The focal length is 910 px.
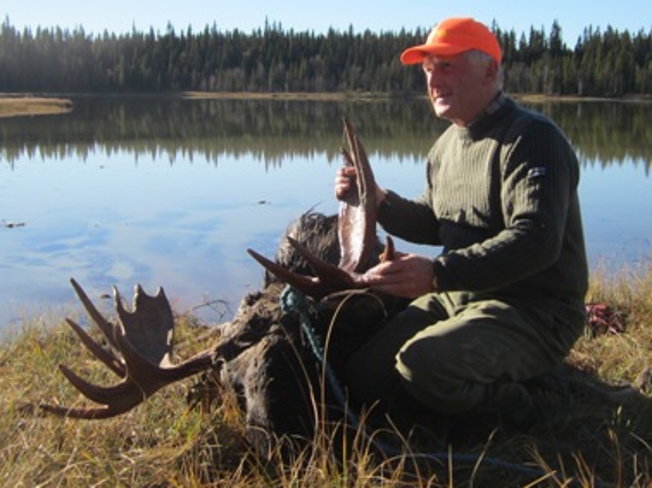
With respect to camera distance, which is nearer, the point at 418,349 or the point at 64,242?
the point at 418,349

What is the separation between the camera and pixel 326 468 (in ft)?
11.4

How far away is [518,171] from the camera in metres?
4.10

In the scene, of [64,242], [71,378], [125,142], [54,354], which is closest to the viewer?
[71,378]

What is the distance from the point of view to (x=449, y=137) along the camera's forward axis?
16.0 ft

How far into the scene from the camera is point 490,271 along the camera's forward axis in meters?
3.90

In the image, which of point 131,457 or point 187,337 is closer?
point 131,457

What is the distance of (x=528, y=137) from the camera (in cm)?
412

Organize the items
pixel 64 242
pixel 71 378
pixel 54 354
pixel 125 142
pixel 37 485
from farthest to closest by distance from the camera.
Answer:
pixel 125 142 → pixel 64 242 → pixel 54 354 → pixel 71 378 → pixel 37 485

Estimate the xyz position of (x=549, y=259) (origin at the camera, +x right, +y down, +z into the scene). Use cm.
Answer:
(98, 7, 397)

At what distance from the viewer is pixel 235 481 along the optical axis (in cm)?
379

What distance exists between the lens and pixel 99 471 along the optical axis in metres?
3.64

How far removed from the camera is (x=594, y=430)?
423 cm

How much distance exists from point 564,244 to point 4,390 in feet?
10.2

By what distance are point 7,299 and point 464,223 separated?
6.38 m

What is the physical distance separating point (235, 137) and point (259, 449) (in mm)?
28778

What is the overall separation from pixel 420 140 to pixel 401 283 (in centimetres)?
2507

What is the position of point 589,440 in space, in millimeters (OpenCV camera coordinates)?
(1186, 885, 4116)

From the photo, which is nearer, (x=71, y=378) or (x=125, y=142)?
(x=71, y=378)

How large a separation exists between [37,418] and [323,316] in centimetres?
137

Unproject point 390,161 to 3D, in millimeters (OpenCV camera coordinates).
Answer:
(1589, -2034, 22267)

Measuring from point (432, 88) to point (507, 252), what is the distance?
1.07 metres

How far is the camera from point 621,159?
77.0ft
